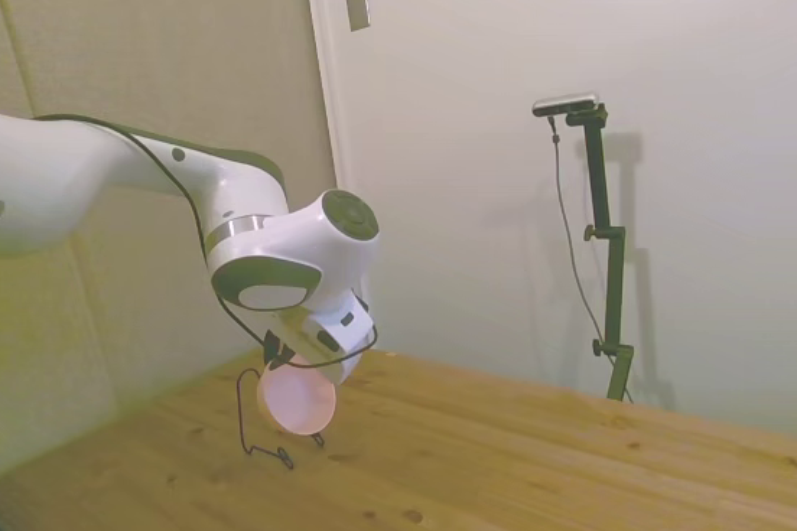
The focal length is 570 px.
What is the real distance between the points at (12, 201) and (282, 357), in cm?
44.3
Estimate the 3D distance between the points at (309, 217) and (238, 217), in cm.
7.2
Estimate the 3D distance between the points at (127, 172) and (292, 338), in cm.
29.8
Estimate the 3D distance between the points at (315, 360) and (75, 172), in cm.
38.5
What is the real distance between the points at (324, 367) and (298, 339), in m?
0.049
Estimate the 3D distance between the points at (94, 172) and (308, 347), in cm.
35.0
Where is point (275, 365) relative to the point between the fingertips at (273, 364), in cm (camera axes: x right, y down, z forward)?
0.6, -0.2, -2.2
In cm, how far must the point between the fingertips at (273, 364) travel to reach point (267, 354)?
3.4
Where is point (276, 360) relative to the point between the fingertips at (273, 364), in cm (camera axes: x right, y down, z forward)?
1.1, -1.2, -3.3
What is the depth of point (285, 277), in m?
0.567
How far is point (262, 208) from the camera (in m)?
0.586
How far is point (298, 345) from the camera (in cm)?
74.5
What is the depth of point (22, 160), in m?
0.409
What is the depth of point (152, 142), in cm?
55.0
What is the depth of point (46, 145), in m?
0.433
